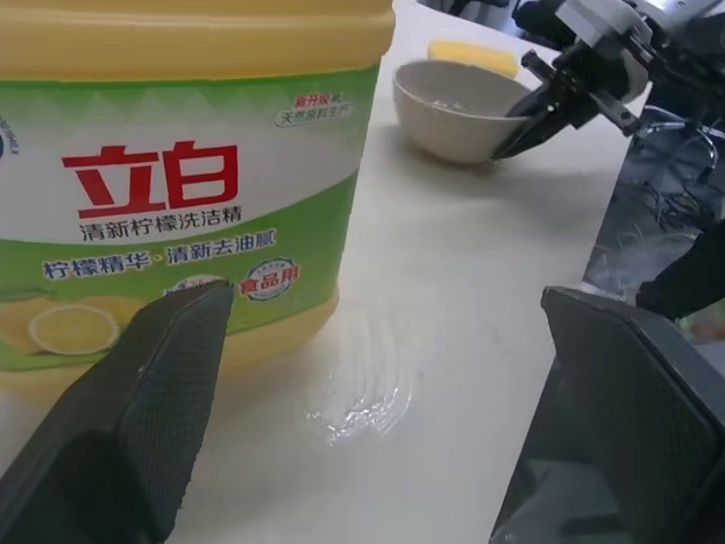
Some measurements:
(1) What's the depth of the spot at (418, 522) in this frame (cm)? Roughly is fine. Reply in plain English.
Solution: The spot at (418, 522) appears at a camera distance of 18 centimeters.
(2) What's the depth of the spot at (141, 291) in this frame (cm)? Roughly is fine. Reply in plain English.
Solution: The spot at (141, 291) appears at a camera distance of 14 centimeters.
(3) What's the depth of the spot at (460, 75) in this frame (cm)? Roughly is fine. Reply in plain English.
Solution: The spot at (460, 75) appears at a camera distance of 43 centimeters.
